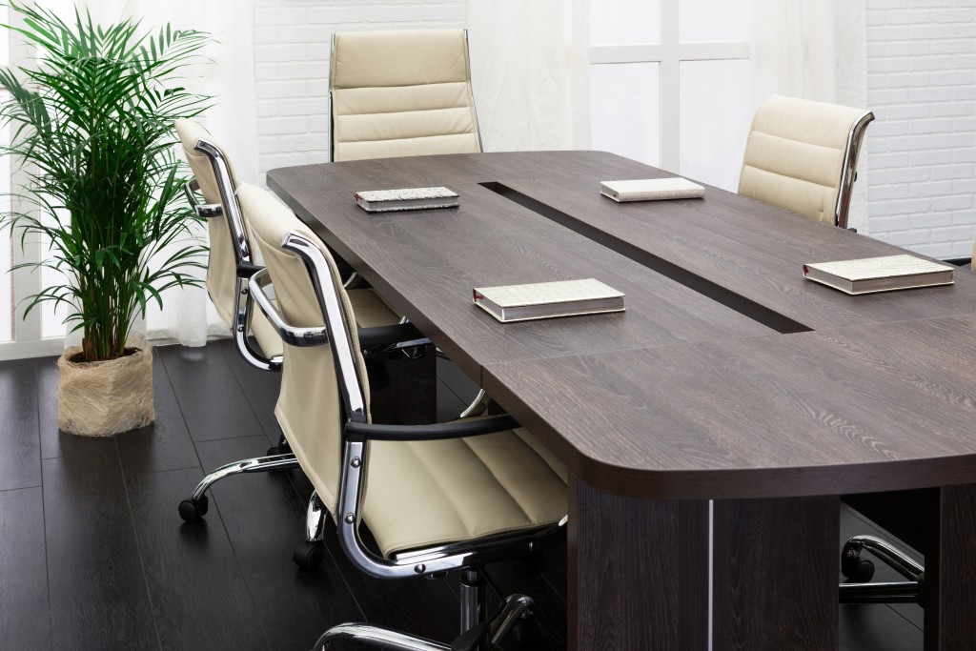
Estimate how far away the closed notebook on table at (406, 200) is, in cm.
279.7
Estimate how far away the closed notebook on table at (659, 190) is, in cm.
290.6
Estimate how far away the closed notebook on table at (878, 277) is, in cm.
199.4
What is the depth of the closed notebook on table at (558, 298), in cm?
186.8
